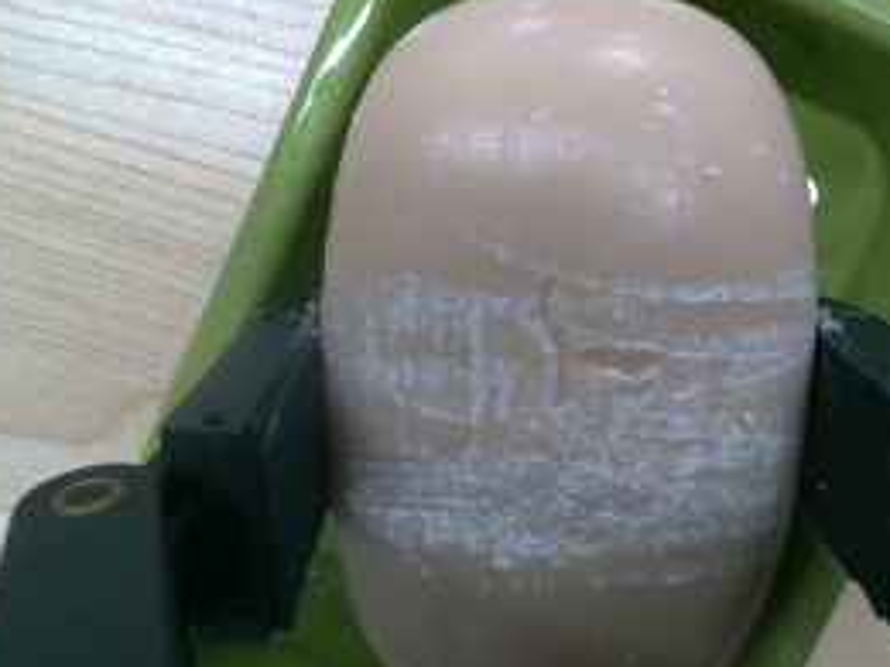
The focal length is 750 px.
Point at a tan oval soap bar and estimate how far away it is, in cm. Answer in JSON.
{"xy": [569, 251], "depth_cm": 6.9}
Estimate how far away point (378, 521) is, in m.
0.080
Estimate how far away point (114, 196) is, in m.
0.124
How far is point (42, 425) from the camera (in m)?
0.127
